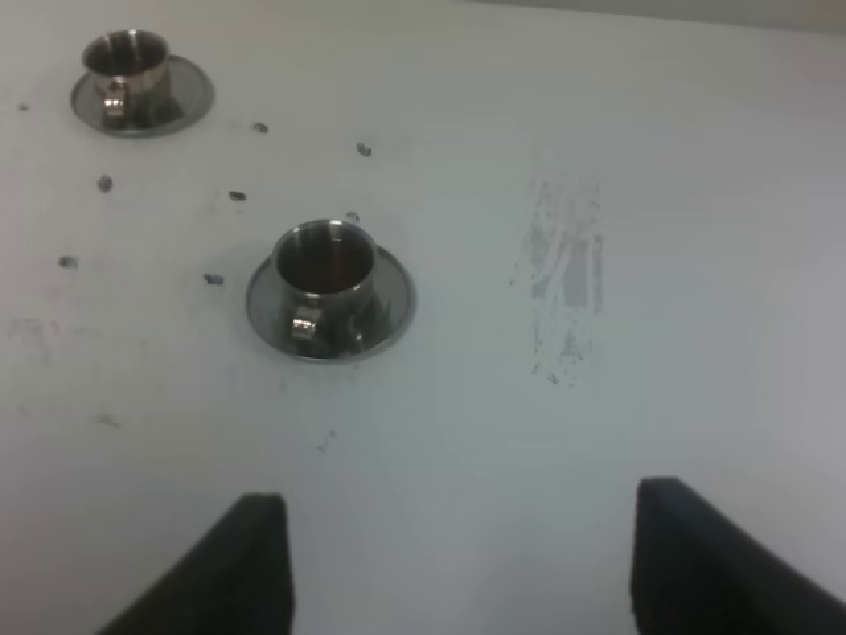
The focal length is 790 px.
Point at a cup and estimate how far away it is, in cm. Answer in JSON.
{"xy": [127, 62], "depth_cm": 57.3}
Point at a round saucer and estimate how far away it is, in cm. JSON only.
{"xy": [386, 320], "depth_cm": 45.1}
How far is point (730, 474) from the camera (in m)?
0.408
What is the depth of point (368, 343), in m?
0.441
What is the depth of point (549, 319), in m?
0.468
